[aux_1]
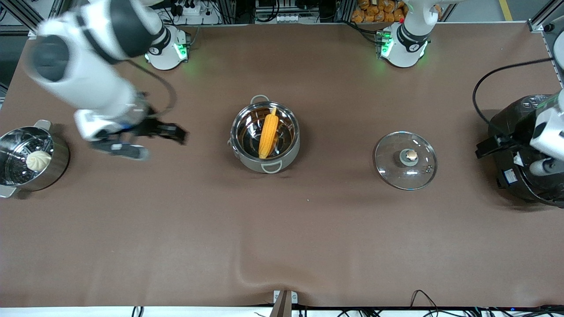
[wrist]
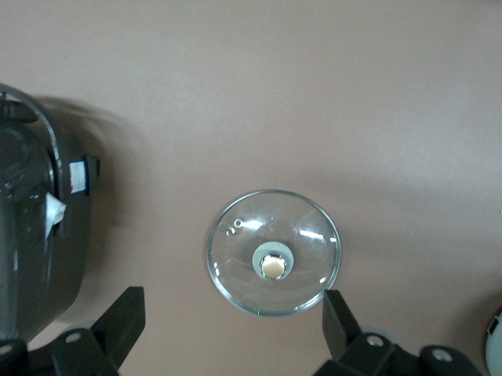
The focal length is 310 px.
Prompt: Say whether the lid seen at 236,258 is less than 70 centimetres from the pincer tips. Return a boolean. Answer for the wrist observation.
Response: true

